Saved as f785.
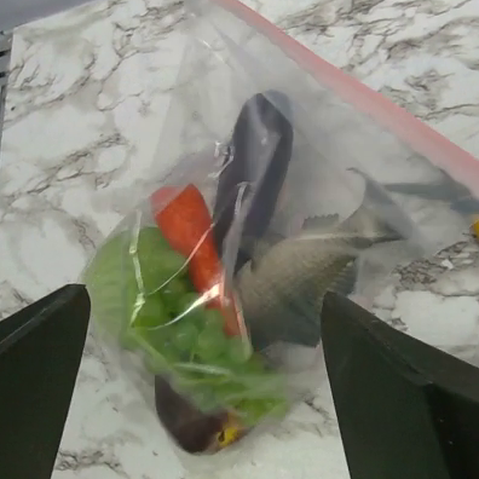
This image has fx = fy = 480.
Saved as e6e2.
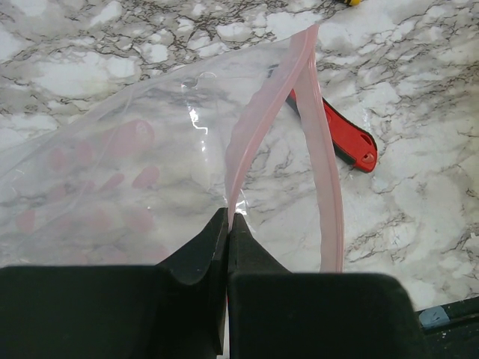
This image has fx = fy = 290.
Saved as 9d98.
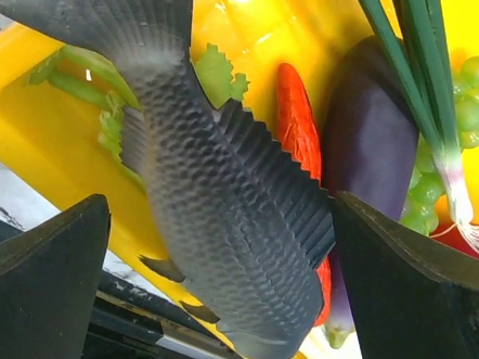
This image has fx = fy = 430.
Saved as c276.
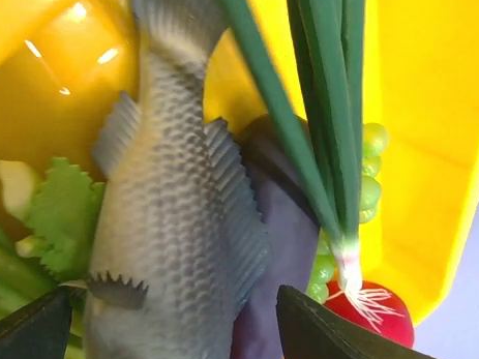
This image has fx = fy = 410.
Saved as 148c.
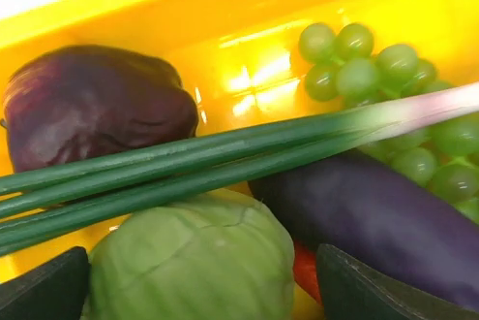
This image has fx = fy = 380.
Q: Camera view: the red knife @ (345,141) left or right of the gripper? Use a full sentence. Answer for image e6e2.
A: Compared with the jaws, the red knife @ (345,141) is off to the right.
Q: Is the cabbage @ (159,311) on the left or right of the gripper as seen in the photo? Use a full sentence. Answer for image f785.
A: Relative to my fingers, the cabbage @ (159,311) is on my left.
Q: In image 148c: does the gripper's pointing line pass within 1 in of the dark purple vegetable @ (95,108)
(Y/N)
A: N
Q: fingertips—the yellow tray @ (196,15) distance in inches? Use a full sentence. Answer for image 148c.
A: The yellow tray @ (196,15) sits 4.2 in from the gripper's fingertips.
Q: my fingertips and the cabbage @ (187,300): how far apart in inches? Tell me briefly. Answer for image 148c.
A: Distance from the fingertips to the cabbage @ (187,300): 1.2 in.
